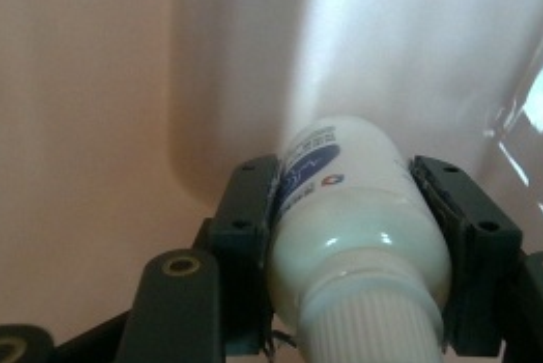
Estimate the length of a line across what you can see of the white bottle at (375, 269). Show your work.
Real size ≈ 3.1 cm
Edges: (268, 269), (448, 269)
Size in pixels = 448 − 268 = 180 px
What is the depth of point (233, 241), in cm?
7.6
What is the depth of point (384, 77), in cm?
12.5
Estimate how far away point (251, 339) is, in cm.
7.9
